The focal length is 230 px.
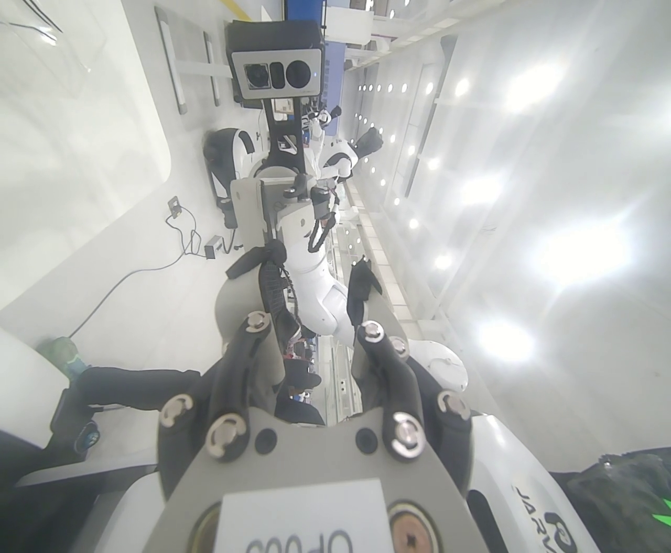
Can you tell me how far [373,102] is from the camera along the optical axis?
6675 millimetres

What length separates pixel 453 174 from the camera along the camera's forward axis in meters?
4.838

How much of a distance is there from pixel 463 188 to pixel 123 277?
5.392m

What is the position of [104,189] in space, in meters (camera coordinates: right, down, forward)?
(-0.272, -0.106, 0.291)

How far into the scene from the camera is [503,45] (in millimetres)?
3902

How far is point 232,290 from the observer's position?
0.107m

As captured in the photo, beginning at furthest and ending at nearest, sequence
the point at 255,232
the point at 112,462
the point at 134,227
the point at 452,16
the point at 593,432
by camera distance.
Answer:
the point at 452,16 → the point at 593,432 → the point at 134,227 → the point at 112,462 → the point at 255,232

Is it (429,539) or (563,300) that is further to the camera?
(563,300)

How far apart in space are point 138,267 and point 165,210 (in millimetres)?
422

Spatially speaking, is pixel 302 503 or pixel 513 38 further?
pixel 513 38

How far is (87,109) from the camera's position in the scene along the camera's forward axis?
26.6 centimetres

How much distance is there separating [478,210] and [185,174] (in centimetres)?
473.0

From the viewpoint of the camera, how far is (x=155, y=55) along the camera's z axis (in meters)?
1.311

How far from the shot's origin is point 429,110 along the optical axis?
5403 mm

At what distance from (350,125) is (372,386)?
7.960 m

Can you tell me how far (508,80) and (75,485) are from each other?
6063 millimetres

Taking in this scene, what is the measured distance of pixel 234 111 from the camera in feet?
8.428

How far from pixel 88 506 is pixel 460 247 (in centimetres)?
542.8

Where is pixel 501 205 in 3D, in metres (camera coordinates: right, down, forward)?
(3.040, -1.173, 3.963)

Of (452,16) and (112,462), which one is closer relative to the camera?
(112,462)

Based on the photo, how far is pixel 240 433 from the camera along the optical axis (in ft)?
0.192

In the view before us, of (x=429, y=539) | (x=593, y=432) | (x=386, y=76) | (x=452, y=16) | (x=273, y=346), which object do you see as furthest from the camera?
(x=386, y=76)

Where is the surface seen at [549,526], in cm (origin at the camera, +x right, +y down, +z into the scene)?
(26.1, 29.0, 26.9)
